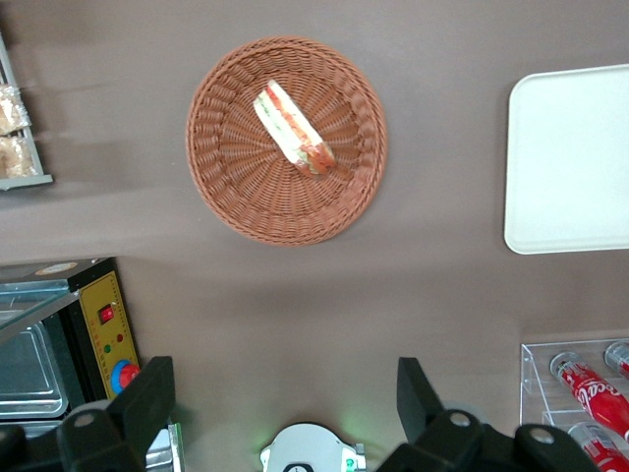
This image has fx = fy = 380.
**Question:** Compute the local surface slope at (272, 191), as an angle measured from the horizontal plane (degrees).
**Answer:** 2°

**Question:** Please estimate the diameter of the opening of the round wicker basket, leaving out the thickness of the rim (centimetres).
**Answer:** 27 centimetres

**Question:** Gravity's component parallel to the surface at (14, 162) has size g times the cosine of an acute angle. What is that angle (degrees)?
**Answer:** 80°

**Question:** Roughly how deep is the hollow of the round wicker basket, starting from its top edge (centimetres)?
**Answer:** 5 centimetres

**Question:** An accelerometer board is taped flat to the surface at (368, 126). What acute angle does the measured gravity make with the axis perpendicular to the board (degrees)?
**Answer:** 61°

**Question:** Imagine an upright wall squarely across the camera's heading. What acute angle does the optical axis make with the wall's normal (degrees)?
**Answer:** 75°

